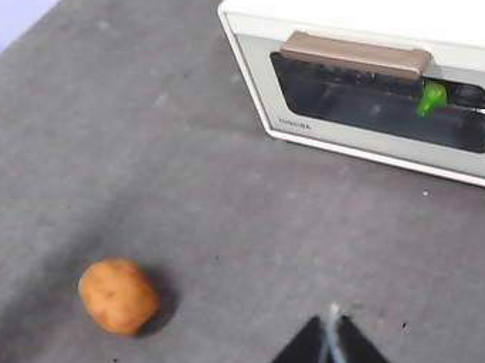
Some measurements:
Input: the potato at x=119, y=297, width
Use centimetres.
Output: About 8.2 centimetres, judging by the image.
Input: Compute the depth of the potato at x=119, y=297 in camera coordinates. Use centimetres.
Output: The camera is 60.1 centimetres from the potato at x=119, y=297.
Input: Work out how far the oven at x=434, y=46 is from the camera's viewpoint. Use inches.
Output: I'd say 20.6 inches.
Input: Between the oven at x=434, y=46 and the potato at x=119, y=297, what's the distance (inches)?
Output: Approximately 14.4 inches.
